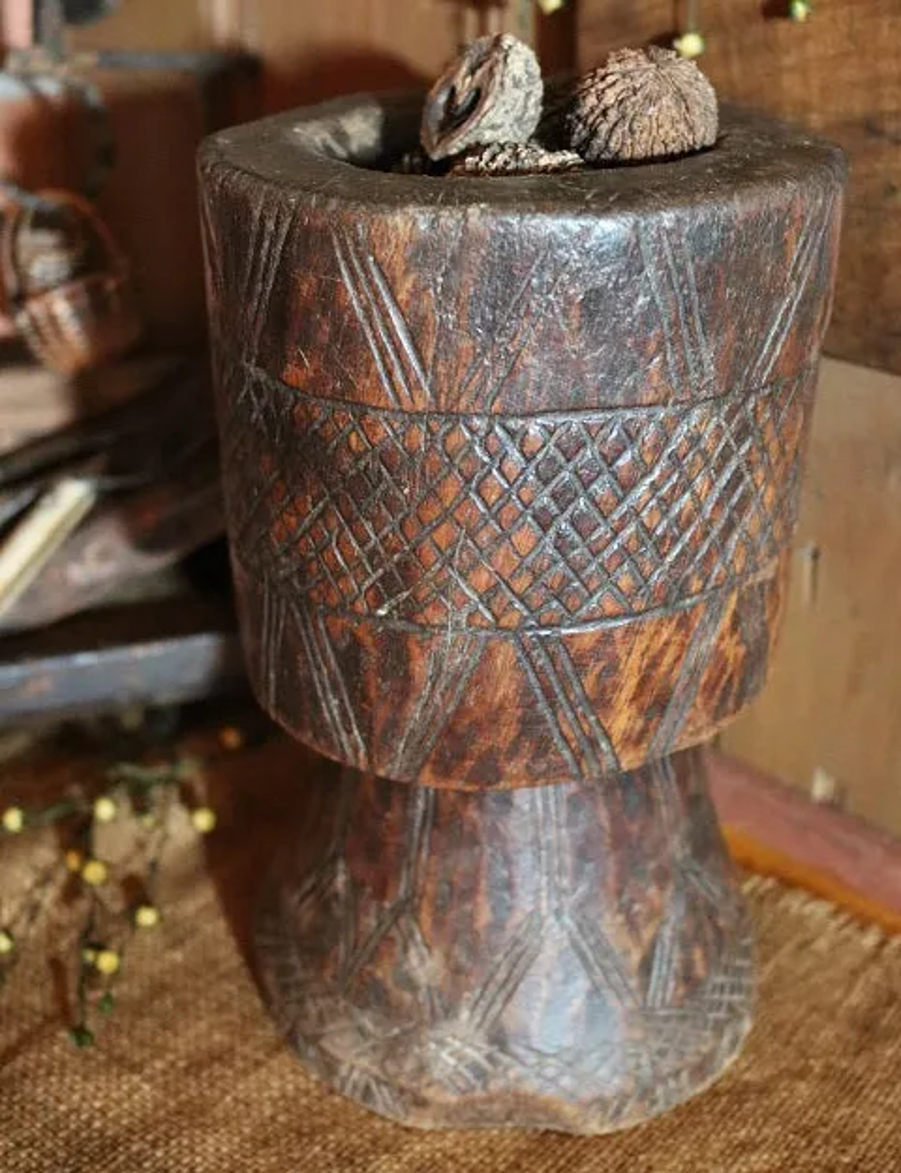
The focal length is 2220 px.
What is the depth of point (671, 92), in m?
0.50
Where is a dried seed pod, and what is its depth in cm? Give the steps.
Location: (642, 107)
Endpoints: (567, 121), (716, 96)
Size in the image = sqrt((716 - 567)^2 + (121 - 96)^2) = 151 px
Actual size ≈ 3.4 cm
Depth = focal length * actual size / size in the image = 2220 * 3.4 / 151 = 50.0 cm
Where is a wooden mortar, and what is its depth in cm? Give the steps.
Location: (509, 592)
Endpoints: (509, 1125), (517, 179)
Size in the image = sqrt((517 - 509)^2 + (1125 - 179)^2) = 946 px
Actual size ≈ 21.5 cm
Depth = focal length * actual size / size in the image = 2220 * 21.5 / 946 = 50.5 cm
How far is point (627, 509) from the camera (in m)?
0.49
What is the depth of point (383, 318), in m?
0.47
